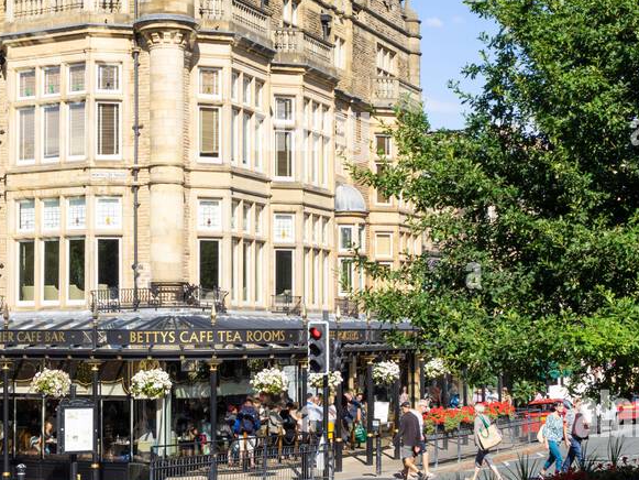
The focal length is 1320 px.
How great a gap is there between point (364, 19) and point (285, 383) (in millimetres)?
19632

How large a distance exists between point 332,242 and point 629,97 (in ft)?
87.7

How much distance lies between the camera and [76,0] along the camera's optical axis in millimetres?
37231

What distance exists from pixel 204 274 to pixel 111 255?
265 cm

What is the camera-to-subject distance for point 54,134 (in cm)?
3770

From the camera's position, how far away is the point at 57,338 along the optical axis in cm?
3393

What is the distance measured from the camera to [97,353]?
1259 inches

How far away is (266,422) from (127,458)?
5031 mm

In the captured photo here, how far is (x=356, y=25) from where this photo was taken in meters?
49.9

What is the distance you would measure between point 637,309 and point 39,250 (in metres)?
24.4

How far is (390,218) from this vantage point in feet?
162

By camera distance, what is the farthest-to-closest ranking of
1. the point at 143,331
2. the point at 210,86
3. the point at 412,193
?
the point at 210,86 > the point at 143,331 > the point at 412,193

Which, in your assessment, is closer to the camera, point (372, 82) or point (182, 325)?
point (182, 325)

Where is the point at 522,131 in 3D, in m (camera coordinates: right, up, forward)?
(2.97, 1.58, 19.28)

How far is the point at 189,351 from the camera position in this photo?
32.2 meters

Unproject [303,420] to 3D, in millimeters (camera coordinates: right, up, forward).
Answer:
(-451, -4880, 36235)

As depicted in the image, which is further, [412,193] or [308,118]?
[308,118]

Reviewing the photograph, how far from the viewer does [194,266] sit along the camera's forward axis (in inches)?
1457

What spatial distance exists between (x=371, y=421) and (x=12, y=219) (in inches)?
461

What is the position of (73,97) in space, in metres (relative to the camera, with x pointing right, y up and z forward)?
(-6.98, 4.03, 37.31)

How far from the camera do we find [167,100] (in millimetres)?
36684

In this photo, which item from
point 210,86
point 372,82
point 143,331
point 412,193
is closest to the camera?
point 412,193

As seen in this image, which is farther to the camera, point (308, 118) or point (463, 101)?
point (308, 118)
